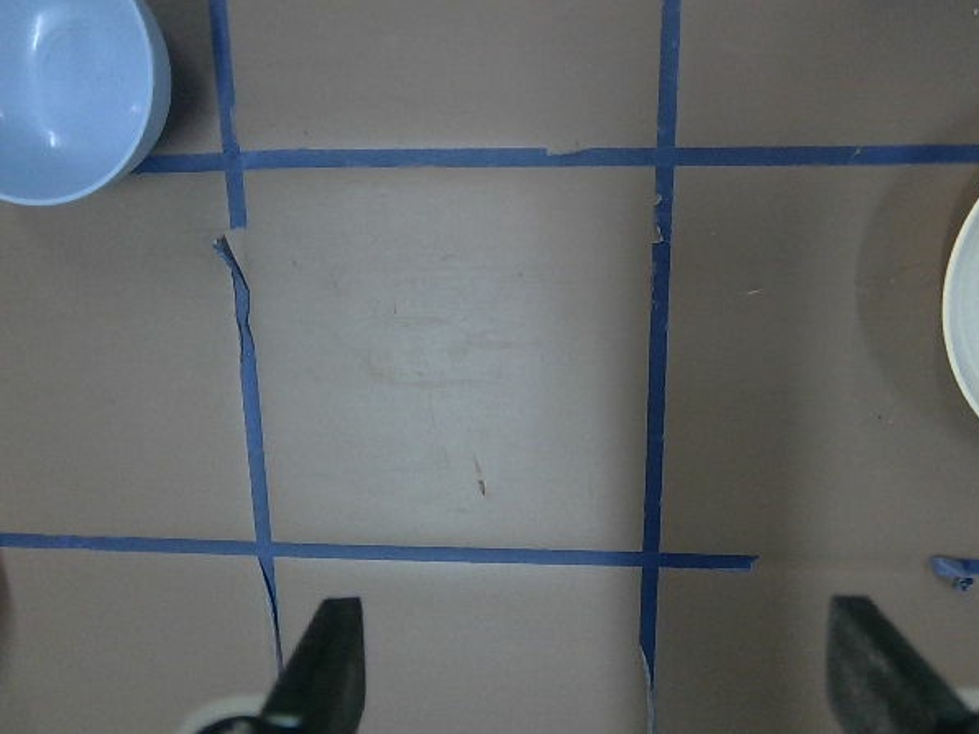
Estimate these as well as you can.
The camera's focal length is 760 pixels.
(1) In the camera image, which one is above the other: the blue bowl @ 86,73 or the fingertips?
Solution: the blue bowl @ 86,73
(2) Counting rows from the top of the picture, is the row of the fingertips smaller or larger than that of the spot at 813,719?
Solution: smaller
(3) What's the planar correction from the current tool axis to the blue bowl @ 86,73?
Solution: 25.6 cm left, 17.5 cm up
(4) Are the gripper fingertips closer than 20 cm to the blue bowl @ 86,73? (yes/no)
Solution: no
